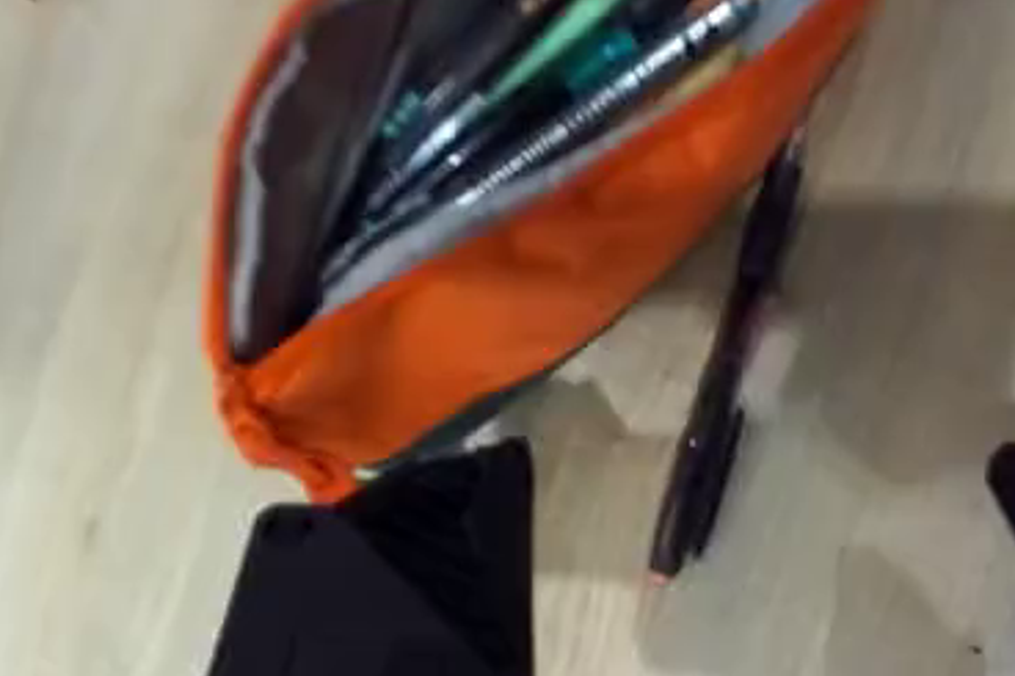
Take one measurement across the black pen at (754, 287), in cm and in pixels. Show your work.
Real size ≈ 13.9 cm
Edges: (669, 580), (801, 130)
Size in the image = √((801 − 669)² + (580 − 130)²) = 469 px
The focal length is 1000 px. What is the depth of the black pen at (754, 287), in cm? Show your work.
Distance = focal length × real size / size in the image = 1000 × 13.9 / 469 = 29.6 cm
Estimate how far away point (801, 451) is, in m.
0.301
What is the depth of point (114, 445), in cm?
35.0
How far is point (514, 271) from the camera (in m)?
0.240
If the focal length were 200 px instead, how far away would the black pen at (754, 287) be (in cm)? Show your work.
Distance = focal length × real size / size in the image = 200 × 13.9 / 469 = 5.9 cm
